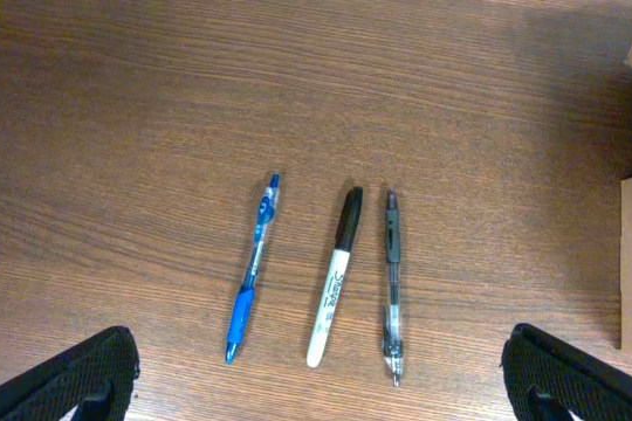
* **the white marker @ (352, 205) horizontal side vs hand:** right
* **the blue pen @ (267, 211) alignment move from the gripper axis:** left: 4.3 cm, then down: 5.3 cm
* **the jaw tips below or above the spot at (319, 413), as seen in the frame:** above
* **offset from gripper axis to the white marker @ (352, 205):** right: 2.0 cm, then down: 5.0 cm
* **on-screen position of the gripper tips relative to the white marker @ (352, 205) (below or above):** below
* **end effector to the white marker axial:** 19.0 cm
